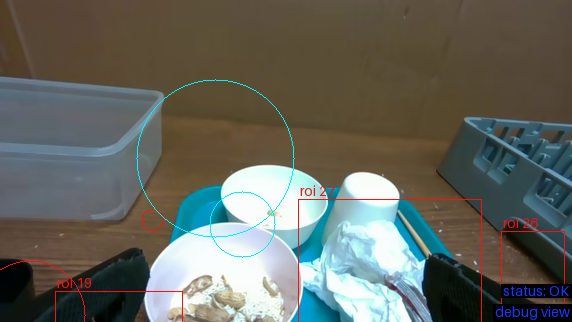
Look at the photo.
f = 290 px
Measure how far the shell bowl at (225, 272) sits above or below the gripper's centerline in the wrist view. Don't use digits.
Down: fourteen centimetres
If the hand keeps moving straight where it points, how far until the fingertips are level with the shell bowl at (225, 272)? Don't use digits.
Thirteen centimetres
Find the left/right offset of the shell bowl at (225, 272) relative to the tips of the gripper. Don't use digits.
Left: six centimetres
